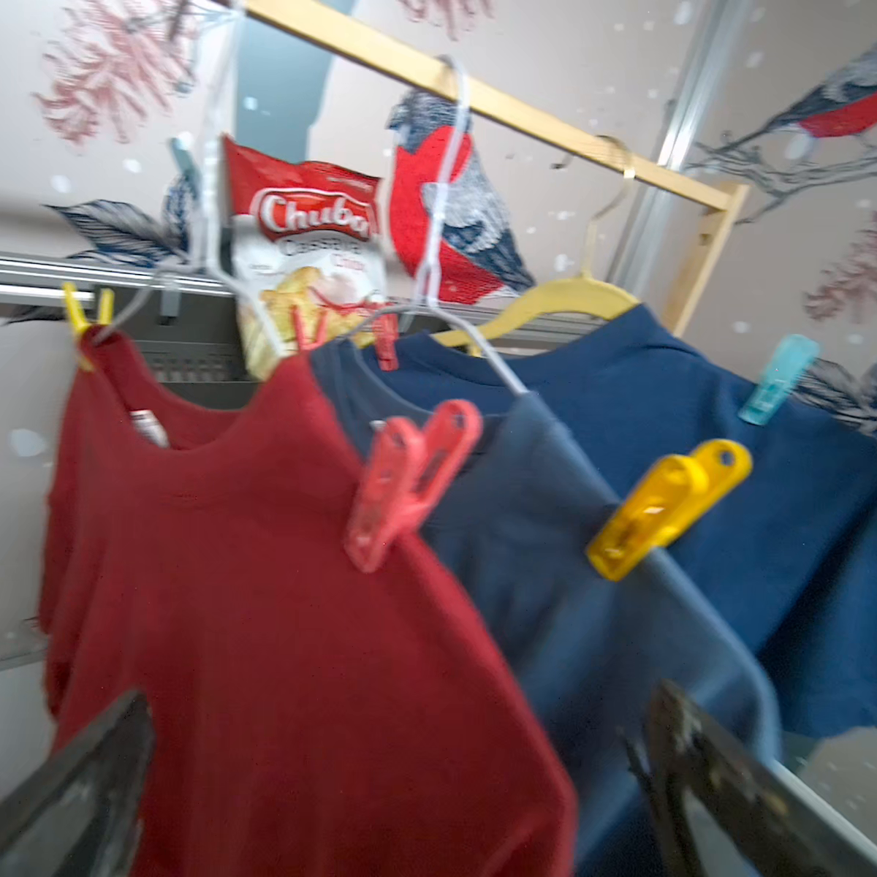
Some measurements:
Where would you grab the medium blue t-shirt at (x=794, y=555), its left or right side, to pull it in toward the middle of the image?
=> left
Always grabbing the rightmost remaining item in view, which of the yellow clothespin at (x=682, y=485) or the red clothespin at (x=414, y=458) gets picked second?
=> the red clothespin
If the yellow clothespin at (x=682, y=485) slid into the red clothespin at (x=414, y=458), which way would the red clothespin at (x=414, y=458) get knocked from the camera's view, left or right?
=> left
